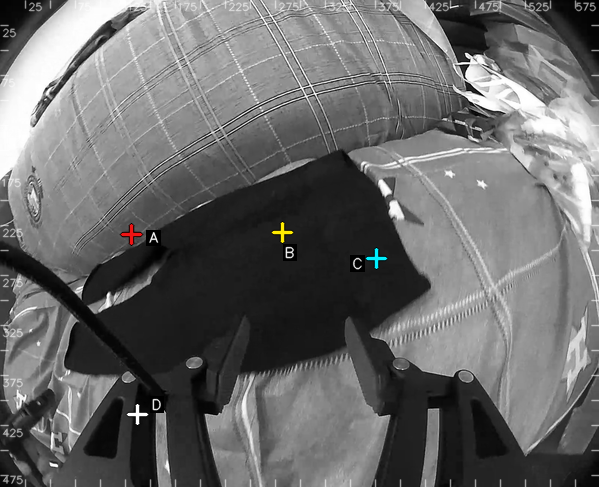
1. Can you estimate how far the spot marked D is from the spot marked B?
Approximately 215 mm
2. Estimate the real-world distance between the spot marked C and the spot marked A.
Approximately 478 mm
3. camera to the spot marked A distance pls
Approximately 405 mm
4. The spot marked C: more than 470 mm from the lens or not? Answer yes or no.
No
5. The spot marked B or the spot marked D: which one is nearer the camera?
The spot marked D
